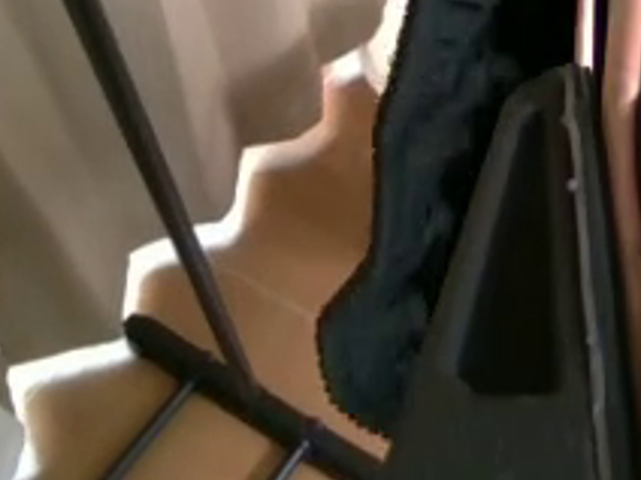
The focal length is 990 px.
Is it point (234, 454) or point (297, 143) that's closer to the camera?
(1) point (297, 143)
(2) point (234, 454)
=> (2) point (234, 454)
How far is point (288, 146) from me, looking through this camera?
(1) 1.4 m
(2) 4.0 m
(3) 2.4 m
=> (1) 1.4 m
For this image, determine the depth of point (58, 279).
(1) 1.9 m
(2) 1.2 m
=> (2) 1.2 m
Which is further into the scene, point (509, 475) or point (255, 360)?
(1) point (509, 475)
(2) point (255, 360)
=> (2) point (255, 360)
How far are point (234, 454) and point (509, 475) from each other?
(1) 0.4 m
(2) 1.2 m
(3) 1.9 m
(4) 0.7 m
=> (2) 1.2 m
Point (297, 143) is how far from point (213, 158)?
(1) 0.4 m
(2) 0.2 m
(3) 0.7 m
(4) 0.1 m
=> (2) 0.2 m
